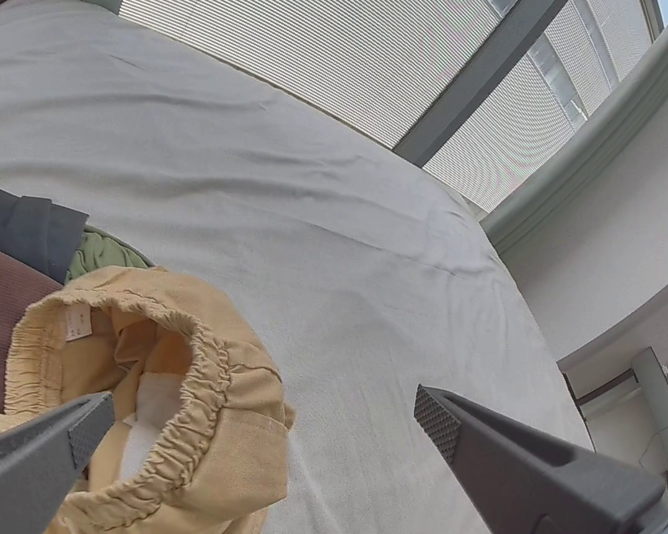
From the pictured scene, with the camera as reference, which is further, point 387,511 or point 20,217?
point 387,511

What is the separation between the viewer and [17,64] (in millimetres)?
298

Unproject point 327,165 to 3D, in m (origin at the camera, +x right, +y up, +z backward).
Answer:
(-0.011, 0.254, -0.789)

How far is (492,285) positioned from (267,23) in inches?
46.99

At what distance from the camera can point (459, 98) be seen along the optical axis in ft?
4.264

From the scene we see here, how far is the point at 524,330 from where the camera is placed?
3.471 feet

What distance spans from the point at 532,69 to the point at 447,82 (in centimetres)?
42.3

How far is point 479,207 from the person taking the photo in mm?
1876

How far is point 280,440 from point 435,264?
0.751 metres

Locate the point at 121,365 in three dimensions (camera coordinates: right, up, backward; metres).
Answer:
(-0.161, -0.082, -0.211)

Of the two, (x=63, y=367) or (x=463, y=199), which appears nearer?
(x=63, y=367)

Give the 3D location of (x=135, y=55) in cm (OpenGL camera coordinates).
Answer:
(-43.4, 48.6, -54.2)

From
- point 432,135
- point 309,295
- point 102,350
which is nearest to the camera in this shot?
point 102,350

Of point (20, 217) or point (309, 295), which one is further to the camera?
point (309, 295)

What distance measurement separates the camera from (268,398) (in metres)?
0.159

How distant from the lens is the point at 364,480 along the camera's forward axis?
1.153 feet

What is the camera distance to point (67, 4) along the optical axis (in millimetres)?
479

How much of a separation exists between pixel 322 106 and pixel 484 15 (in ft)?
2.704

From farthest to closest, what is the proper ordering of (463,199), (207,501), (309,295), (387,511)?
1. (463,199)
2. (309,295)
3. (387,511)
4. (207,501)

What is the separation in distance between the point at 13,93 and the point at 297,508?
2.135ft

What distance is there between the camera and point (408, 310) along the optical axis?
0.619 meters

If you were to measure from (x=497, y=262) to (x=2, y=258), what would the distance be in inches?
60.46

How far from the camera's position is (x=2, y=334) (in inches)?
5.81
